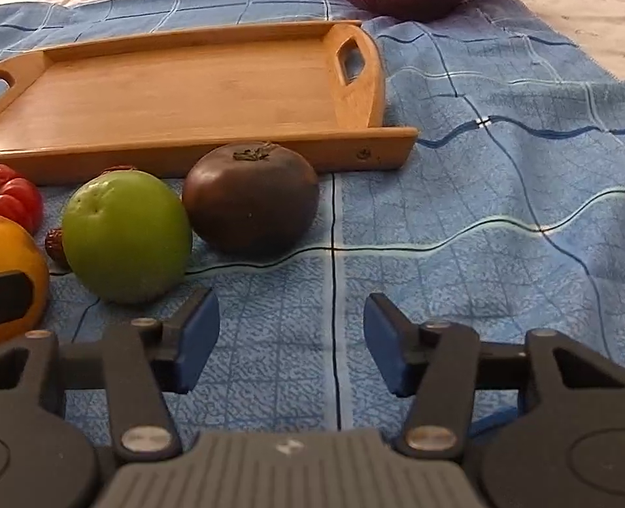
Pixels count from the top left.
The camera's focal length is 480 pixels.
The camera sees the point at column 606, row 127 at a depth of 30.9 centimeters.
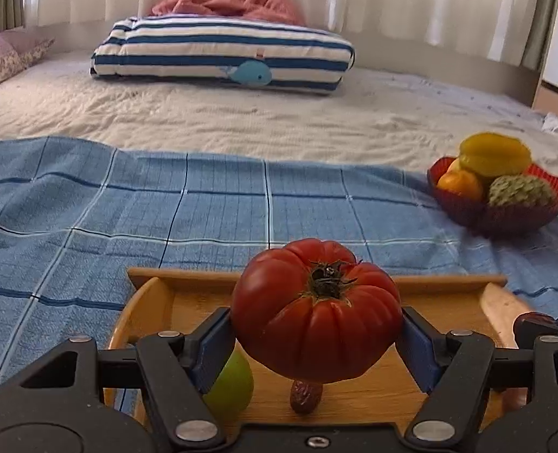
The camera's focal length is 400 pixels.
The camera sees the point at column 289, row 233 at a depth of 45.3 centimeters.
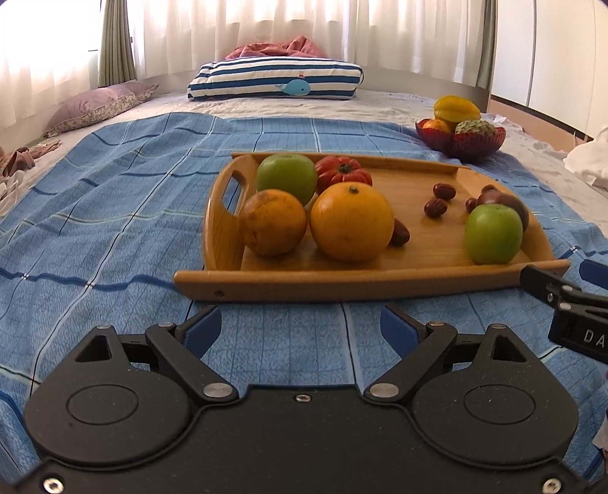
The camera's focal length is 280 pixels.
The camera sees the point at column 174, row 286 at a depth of 19.6 centimeters.
